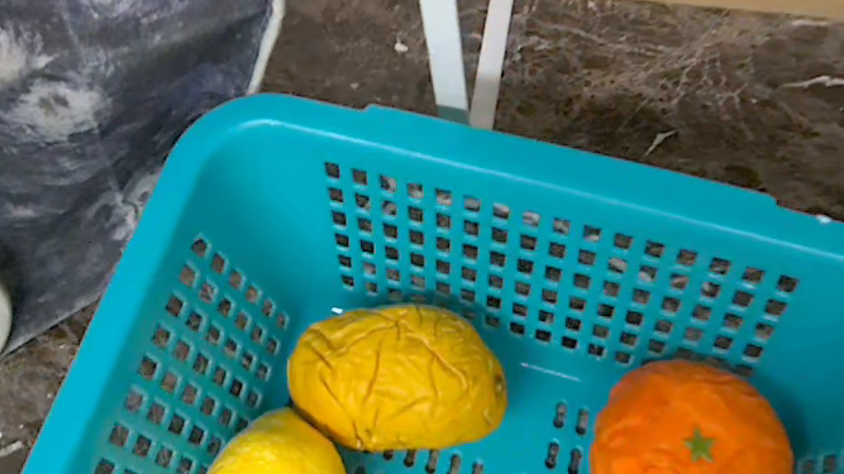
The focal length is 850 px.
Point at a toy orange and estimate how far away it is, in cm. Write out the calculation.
Pixel: (688, 465)
Edges: (590, 467), (794, 467)
Size in pixels = 794 - 590 = 204 px
True size ≈ 6.8 cm
Distance from the camera = focal length × true size / size in pixels = 850 × 6.8 / 204 = 28.3 cm
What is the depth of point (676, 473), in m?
0.28
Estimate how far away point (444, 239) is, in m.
0.32
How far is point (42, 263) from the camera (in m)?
0.36
